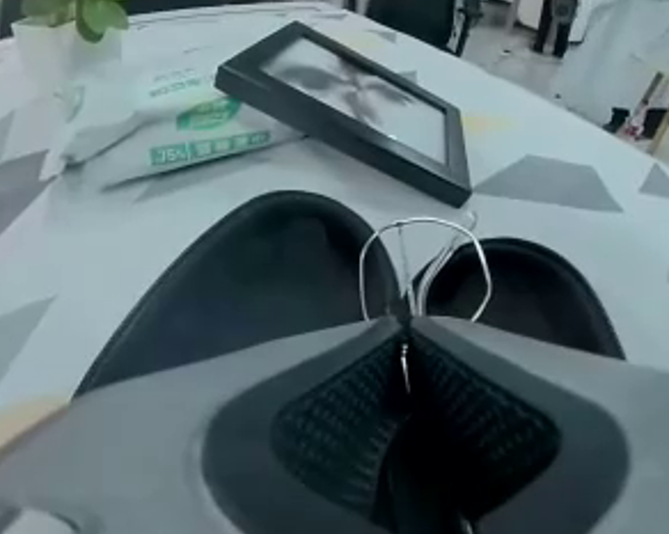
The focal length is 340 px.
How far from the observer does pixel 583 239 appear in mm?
178

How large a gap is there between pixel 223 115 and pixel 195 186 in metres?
0.043

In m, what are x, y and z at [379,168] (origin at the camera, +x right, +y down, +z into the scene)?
(0.024, -0.055, 0.190)

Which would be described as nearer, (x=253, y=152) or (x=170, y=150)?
(x=170, y=150)

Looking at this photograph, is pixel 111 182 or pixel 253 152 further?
pixel 253 152

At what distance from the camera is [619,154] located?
246 millimetres

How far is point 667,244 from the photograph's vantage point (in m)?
0.174

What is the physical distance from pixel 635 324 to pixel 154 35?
528mm

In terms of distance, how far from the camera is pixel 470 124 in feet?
0.846

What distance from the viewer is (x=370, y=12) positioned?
4.936 ft

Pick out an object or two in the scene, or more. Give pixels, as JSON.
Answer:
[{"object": "glasses", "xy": [420, 248]}]

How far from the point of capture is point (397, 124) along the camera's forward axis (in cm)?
20.1

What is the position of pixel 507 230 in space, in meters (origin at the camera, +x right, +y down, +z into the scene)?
(0.097, -0.017, 0.182)

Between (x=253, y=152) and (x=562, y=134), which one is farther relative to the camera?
(x=562, y=134)

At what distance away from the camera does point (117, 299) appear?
0.484ft

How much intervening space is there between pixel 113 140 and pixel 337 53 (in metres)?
0.164

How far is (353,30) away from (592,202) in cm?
40.4

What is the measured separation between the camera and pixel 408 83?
240mm
